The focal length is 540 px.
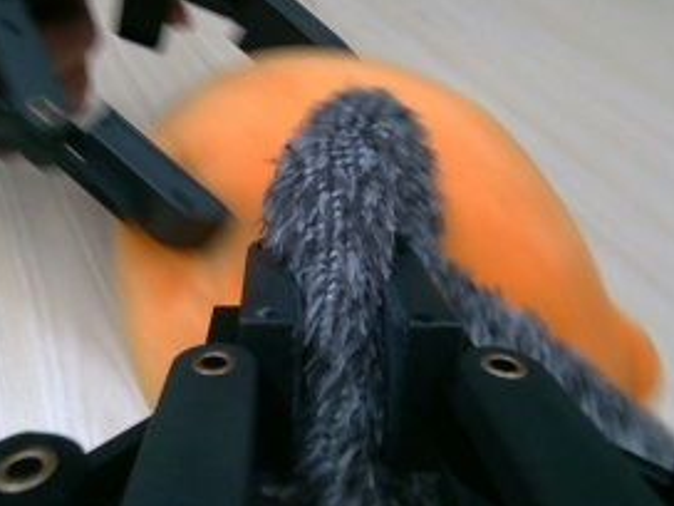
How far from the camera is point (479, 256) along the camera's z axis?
11.0 cm

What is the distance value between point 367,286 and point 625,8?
400 mm

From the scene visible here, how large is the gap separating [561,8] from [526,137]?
152 mm

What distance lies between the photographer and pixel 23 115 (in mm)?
110

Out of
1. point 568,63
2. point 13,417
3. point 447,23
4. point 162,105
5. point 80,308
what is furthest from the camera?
point 447,23

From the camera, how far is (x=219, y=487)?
0.05m

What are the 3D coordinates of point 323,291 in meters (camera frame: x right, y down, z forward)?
(-0.002, 0.006, 0.084)

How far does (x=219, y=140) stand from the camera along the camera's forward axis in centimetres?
11.5

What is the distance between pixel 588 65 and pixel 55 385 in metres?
0.34

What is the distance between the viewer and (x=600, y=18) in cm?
38.1

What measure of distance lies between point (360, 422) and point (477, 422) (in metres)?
0.02

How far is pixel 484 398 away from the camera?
0.07m

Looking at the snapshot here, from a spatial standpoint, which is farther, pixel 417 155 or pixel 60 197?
pixel 60 197

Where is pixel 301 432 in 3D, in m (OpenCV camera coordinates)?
(-0.005, 0.026, 0.078)

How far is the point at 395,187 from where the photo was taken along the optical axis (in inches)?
3.82

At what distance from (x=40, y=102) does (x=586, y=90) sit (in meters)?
0.30

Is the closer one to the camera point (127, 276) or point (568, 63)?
point (127, 276)

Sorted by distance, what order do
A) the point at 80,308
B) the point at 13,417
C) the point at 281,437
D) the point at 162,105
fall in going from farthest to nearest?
the point at 162,105 > the point at 80,308 > the point at 13,417 > the point at 281,437

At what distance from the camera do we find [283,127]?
11.2 cm

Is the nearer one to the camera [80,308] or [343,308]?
[343,308]

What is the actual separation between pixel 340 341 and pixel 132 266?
0.06 meters

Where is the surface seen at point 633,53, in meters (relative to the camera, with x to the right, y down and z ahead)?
(0.182, -0.124, 0.353)

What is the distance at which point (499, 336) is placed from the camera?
0.10 meters
